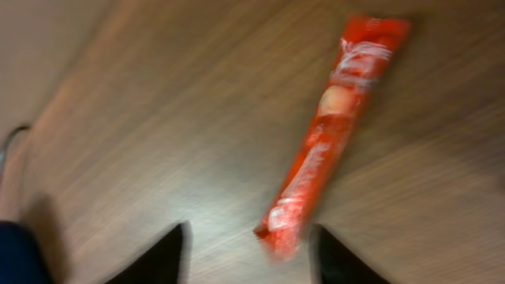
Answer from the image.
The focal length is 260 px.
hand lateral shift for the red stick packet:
right by 2 inches
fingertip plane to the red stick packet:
3 inches
